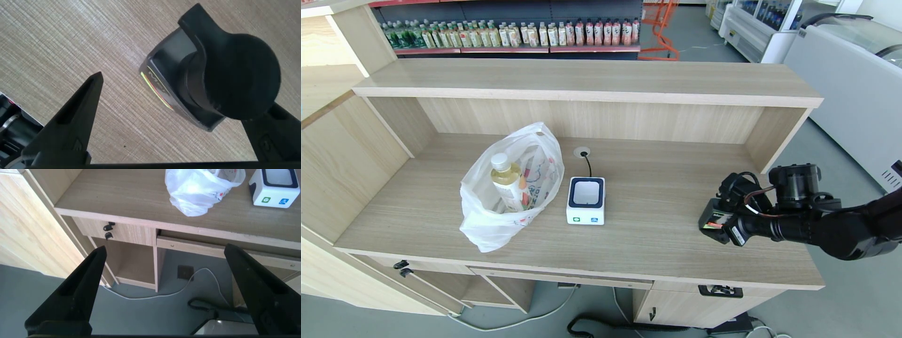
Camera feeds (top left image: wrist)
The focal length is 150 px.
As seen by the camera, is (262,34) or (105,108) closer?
(105,108)

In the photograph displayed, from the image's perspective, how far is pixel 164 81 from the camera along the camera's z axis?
89 mm

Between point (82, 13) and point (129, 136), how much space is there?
157 millimetres

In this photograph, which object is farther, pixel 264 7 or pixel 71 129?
pixel 264 7

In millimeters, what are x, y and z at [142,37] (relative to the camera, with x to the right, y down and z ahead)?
(-10, -57, 189)

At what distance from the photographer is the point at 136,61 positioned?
0.188 metres

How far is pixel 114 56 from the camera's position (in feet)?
0.604

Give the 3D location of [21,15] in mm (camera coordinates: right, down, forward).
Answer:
(-143, -76, 168)

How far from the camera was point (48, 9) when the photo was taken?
173 millimetres

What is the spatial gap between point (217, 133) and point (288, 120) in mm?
145

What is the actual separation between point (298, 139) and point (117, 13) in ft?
0.630

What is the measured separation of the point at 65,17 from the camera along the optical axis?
176mm

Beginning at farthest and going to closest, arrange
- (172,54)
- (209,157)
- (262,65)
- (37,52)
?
(209,157) → (37,52) → (172,54) → (262,65)

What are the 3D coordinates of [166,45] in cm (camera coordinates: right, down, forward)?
(0.9, -2.1, 8.5)

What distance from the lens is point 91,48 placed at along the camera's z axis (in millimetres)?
180

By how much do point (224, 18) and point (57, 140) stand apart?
230mm

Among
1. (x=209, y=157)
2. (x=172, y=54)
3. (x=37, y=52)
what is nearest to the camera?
(x=172, y=54)

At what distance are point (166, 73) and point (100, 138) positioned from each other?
0.138m

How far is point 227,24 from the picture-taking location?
20.8 cm

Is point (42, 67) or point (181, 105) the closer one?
point (181, 105)

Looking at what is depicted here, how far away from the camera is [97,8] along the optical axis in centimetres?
18.1

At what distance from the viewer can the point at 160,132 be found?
0.637 ft

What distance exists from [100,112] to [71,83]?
4.8 cm
